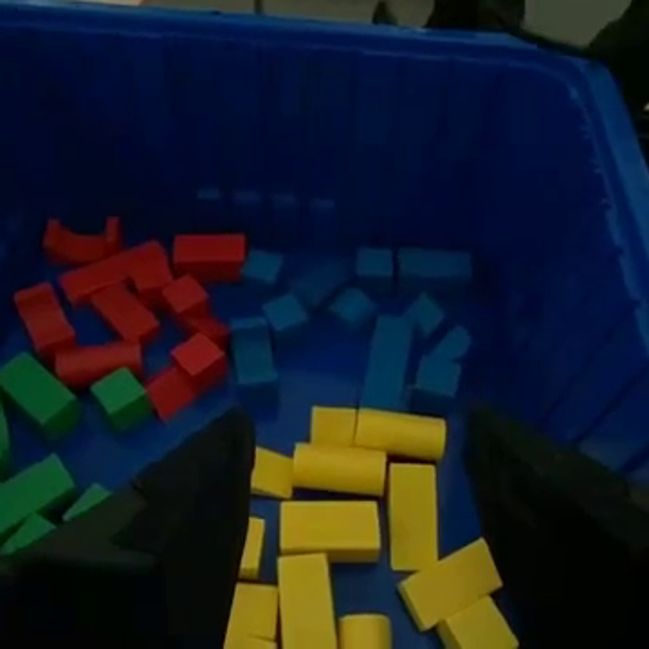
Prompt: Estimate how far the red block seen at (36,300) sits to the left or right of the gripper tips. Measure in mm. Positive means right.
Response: -231

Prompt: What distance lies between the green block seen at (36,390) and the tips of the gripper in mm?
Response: 362

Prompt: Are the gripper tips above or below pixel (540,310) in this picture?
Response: below

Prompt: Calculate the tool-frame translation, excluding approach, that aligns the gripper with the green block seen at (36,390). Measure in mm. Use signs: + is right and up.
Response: [-203, -124]

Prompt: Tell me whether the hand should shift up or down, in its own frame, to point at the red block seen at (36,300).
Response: down

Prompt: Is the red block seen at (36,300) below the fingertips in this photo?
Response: no

